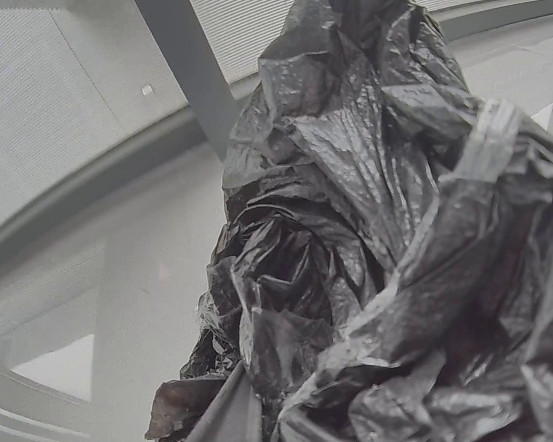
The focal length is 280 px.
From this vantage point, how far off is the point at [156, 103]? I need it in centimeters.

~49.5 centimeters.

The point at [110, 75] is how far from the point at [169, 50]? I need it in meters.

~0.219 meters.

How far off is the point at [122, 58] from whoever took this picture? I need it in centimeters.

~41.7 centimeters.

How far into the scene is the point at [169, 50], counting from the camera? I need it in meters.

~0.304 meters.

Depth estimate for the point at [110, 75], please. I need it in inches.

~17.0 inches.

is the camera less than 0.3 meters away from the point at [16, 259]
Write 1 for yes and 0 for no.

0

